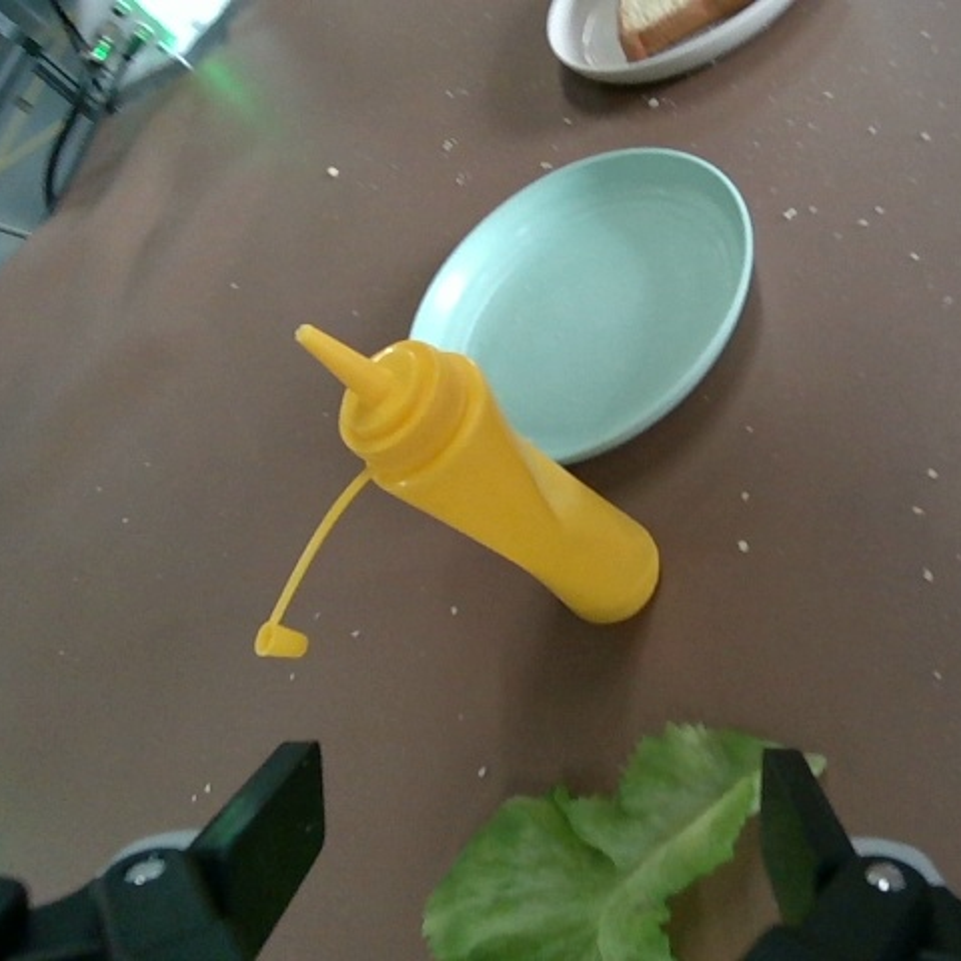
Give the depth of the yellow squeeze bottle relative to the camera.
roughly 206mm
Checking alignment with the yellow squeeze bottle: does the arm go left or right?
left
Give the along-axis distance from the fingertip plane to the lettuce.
roughly 100mm
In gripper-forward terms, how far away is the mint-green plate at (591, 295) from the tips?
roughly 272mm
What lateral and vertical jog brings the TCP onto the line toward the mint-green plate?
9mm to the right, then 131mm up
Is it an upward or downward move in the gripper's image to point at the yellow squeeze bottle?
up
